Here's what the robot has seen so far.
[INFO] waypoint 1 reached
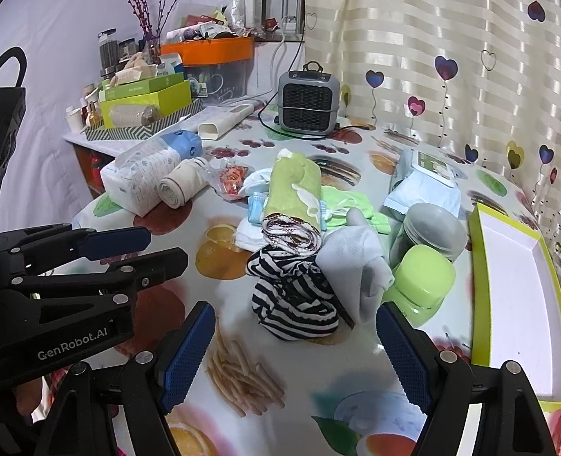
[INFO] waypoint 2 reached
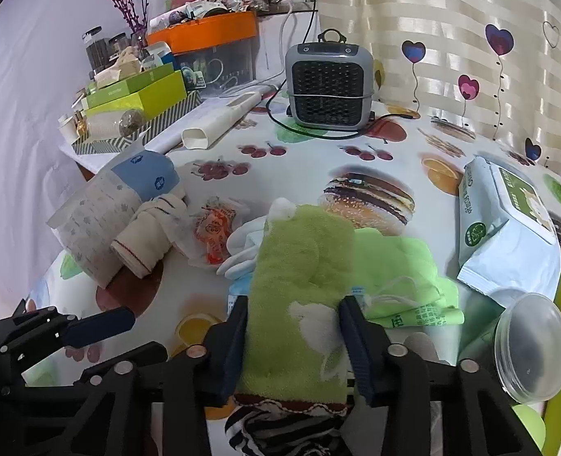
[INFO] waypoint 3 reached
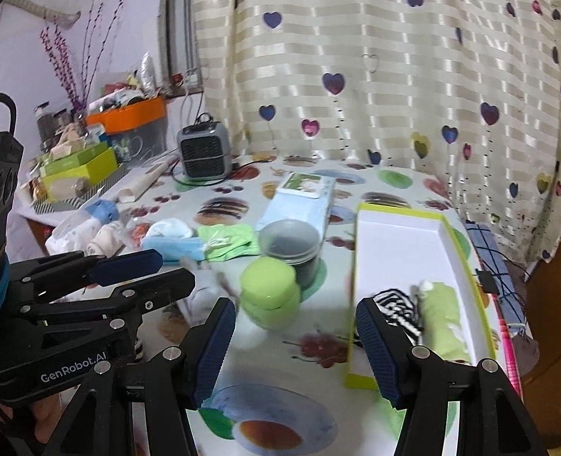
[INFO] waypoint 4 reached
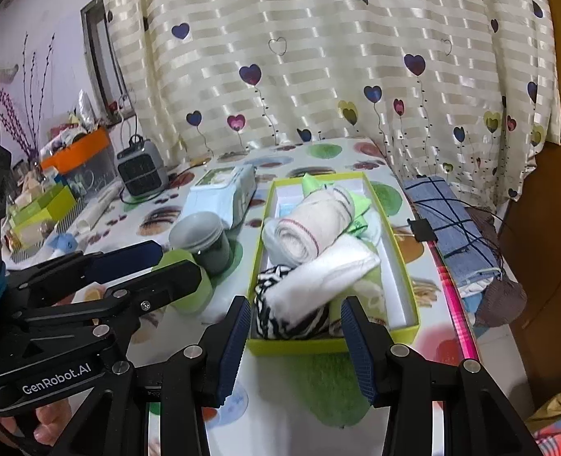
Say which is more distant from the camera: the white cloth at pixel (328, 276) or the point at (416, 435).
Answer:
the white cloth at pixel (328, 276)
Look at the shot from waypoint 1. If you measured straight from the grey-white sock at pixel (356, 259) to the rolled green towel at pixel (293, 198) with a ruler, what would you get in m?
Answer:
0.071 m
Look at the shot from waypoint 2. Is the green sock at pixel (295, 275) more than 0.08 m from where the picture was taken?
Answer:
yes
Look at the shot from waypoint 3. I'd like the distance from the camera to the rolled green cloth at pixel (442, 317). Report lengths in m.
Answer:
0.190 m
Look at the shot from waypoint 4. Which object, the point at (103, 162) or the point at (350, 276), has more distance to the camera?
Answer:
the point at (103, 162)
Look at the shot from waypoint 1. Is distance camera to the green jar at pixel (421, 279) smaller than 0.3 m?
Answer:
yes
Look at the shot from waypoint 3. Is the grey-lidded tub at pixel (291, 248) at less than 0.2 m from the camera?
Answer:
no
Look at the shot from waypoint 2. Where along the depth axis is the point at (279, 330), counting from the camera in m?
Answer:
0.094 m
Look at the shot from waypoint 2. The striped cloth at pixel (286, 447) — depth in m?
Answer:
0.085 m
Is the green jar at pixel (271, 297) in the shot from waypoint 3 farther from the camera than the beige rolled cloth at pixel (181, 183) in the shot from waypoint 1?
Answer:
no
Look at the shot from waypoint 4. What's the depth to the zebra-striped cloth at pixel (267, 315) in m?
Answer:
0.205 m
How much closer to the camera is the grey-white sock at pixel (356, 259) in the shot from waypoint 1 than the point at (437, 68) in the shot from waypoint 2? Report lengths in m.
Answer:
0.146 m
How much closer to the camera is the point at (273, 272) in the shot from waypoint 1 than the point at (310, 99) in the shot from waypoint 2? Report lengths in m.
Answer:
0.117 m
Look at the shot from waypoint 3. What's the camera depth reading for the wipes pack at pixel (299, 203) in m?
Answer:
0.339 m
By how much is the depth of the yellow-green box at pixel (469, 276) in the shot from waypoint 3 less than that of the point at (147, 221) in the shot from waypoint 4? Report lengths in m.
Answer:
0.218 m
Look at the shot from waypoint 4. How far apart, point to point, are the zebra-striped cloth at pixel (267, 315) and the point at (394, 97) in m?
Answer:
0.641 m
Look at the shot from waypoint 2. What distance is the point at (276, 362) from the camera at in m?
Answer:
0.086 m
